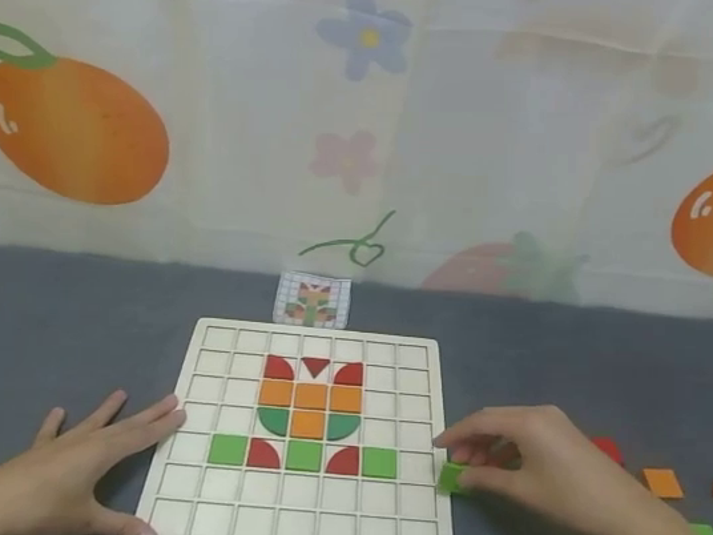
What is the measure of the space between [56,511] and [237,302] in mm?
267

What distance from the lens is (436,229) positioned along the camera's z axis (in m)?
0.615

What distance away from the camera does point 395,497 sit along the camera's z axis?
0.485 m

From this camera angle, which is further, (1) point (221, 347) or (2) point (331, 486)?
(1) point (221, 347)

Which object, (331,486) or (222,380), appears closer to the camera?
(331,486)

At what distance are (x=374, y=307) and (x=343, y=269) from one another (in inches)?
2.07

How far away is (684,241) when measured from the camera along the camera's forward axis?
611mm

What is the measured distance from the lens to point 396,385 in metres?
0.565

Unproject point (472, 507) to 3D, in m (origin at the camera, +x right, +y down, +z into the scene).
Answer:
(0.086, 0.197, 0.481)

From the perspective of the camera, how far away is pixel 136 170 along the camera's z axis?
564mm

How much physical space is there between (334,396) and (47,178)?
0.337 metres

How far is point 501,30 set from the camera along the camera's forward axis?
1.519 feet

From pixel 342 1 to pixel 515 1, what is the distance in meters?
0.121

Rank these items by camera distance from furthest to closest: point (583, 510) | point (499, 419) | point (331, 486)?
1. point (331, 486)
2. point (499, 419)
3. point (583, 510)

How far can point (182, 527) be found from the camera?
450mm

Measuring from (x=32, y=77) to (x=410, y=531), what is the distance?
1.568ft

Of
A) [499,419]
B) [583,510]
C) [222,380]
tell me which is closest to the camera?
[583,510]

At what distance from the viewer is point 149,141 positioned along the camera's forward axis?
0.539m

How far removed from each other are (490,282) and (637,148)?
20.3cm

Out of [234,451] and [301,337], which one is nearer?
[234,451]

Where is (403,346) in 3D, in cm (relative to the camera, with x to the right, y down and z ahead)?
(4.4, 8.1, 59.8)

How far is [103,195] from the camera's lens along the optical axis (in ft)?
1.932

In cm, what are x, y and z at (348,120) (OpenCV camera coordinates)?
(-0.7, -13.1, 51.2)
